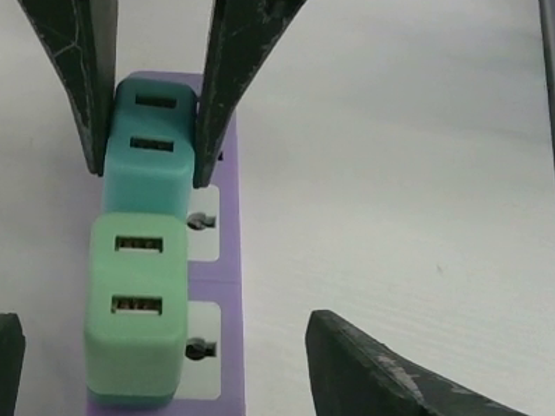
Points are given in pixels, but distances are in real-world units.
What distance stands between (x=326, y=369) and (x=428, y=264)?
0.466 feet

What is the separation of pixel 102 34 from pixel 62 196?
0.114m

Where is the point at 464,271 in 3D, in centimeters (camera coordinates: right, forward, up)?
(7.6, 26.4, -2.7)

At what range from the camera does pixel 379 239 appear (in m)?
0.266

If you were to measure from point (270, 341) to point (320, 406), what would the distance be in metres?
0.095

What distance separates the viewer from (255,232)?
0.841 feet

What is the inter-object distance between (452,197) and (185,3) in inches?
6.94

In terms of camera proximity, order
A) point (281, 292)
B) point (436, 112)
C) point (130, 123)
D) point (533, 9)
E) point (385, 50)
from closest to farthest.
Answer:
point (130, 123) → point (281, 292) → point (436, 112) → point (385, 50) → point (533, 9)

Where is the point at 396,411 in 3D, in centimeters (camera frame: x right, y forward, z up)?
(1.7, 9.1, -3.0)

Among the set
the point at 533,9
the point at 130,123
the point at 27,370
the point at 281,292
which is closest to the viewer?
the point at 130,123

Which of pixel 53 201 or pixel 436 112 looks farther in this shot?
pixel 436 112

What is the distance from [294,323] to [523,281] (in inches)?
3.95

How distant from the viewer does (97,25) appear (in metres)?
0.142

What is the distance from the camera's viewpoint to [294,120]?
0.300m

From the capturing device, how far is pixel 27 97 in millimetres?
278

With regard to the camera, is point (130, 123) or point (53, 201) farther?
point (53, 201)

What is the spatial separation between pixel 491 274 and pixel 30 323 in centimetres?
18.7

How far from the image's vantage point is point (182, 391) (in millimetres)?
178

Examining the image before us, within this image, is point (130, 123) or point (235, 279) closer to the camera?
point (130, 123)

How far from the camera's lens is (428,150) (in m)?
0.303

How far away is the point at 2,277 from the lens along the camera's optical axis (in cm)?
22.1

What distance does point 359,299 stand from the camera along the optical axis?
24.6cm

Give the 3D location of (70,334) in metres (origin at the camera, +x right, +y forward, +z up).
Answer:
(-0.076, 0.212, -0.047)
